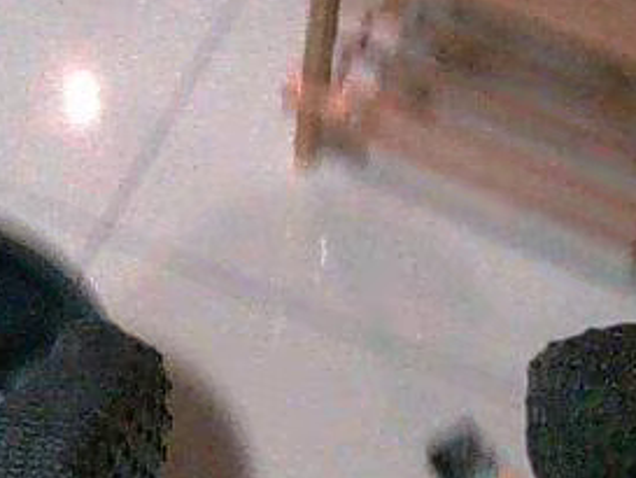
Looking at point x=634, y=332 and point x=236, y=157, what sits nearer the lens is point x=634, y=332.
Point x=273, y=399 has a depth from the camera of seventy centimetres.
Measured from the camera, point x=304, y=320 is seventy-three centimetres away.
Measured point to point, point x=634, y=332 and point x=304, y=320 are sixty-three centimetres apart.
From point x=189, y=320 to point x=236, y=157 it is fifteen centimetres.
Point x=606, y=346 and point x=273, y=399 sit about sixty-two centimetres from each other.
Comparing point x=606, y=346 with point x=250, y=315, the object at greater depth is point x=250, y=315.
